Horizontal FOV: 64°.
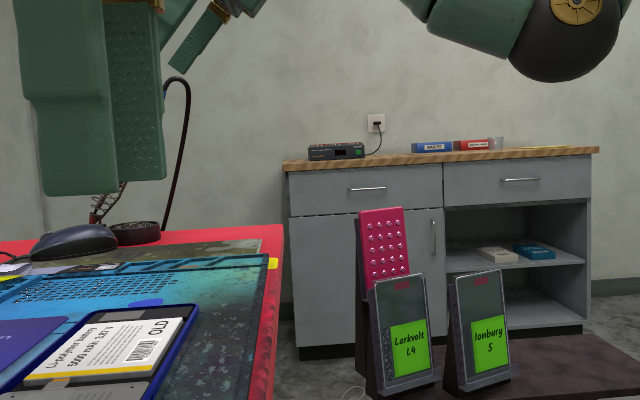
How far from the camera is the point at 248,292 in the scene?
1.311 feet

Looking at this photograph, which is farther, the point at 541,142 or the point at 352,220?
the point at 541,142

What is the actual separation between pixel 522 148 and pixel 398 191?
585 millimetres

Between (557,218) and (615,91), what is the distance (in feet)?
2.639

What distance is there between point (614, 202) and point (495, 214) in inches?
24.99

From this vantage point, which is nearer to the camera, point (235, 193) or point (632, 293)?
point (235, 193)

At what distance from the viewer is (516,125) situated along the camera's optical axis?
251.9 centimetres

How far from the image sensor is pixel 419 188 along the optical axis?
194.4cm

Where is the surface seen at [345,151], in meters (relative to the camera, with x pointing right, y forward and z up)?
(0.101, 2.016, 0.192)

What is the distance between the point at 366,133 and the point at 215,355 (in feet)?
7.393

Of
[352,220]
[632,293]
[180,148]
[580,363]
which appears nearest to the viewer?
[180,148]

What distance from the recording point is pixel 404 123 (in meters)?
2.485

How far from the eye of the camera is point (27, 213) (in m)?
2.288

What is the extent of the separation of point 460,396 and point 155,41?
807 mm

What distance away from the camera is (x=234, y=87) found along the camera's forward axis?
7.931ft

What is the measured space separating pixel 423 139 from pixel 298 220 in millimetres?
902

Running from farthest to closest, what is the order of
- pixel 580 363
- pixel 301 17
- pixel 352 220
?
pixel 301 17 → pixel 352 220 → pixel 580 363

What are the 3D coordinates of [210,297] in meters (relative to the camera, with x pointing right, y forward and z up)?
(-0.084, 0.392, -0.075)

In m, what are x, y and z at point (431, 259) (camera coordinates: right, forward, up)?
(0.433, 1.977, -0.231)

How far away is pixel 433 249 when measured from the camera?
193.7 cm

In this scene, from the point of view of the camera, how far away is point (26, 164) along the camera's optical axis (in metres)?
2.306

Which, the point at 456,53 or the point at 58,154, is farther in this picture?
the point at 456,53

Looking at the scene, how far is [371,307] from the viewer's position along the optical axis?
0.845 metres
